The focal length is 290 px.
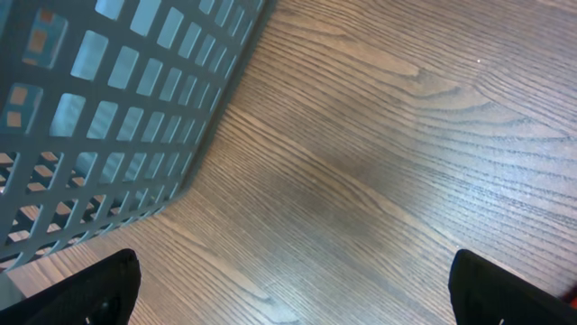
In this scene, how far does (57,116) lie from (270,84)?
8.30 inches

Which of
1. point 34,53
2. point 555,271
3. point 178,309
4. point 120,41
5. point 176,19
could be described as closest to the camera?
point 34,53

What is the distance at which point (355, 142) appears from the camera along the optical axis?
0.982ft

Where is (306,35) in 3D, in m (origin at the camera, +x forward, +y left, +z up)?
(0.317, -0.019, 0.139)

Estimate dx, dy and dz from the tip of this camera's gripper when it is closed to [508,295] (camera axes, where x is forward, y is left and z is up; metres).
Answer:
(-0.031, -0.049, 0.005)

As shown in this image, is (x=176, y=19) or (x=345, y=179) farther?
(x=345, y=179)

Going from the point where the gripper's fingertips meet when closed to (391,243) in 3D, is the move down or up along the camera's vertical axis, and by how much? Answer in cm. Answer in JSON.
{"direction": "down", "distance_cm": 4.4}

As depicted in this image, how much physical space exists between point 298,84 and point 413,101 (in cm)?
11.9

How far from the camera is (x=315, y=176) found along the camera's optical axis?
31.2 cm

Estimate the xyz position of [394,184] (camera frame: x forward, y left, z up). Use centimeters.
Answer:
(28.7, -10.3, -2.0)

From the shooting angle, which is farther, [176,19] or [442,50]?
[442,50]

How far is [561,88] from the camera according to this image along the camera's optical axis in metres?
0.245

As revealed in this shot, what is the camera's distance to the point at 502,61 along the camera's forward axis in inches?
10.19

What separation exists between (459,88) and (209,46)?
228 mm

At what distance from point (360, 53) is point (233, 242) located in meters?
0.250

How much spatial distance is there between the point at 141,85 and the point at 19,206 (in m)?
0.100

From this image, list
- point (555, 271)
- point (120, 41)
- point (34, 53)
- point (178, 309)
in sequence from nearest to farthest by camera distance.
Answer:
point (34, 53), point (120, 41), point (555, 271), point (178, 309)

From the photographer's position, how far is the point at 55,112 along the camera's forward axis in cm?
15.6

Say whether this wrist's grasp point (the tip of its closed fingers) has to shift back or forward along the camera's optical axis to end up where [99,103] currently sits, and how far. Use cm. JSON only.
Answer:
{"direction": "forward", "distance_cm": 8.2}

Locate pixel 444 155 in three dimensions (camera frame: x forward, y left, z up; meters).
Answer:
(0.273, -0.145, 0.008)

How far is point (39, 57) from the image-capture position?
5.36 inches

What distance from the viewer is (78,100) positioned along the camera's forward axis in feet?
0.546

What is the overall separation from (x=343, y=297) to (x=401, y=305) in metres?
0.056

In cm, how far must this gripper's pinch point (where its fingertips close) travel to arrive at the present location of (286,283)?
24.7

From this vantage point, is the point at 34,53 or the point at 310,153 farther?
the point at 310,153

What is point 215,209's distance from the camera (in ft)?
1.152

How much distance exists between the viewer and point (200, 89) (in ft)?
0.863
